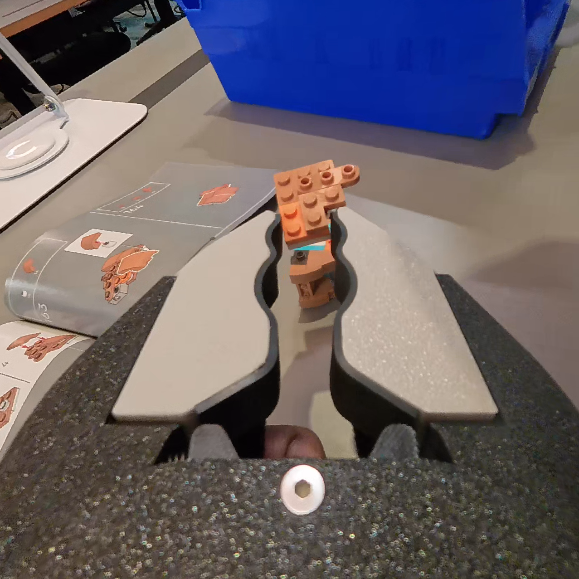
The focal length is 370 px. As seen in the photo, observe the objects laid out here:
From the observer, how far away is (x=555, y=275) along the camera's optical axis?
7.36 inches

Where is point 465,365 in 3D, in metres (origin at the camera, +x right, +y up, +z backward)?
(0.034, -0.014, -0.072)

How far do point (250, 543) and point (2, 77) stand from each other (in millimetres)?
2136

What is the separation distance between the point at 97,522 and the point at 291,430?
0.136 metres

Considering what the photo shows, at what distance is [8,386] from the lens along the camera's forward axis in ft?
0.651

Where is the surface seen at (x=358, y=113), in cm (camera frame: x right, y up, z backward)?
(6.1, 15.5, -29.7)

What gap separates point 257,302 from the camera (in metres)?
0.088

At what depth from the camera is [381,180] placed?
0.256m

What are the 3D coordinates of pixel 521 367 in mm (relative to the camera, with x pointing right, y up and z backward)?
(45, -14, -72)

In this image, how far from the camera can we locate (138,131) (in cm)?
37.9

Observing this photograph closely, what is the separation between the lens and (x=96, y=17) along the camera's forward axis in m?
1.537

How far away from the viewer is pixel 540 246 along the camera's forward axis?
19.8 cm

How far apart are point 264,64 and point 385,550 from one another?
0.349m

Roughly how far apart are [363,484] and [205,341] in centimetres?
4.1

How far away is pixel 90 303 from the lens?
20.5 cm

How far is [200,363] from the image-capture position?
0.075m

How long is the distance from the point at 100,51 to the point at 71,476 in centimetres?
238.5

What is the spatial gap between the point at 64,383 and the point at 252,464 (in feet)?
0.134
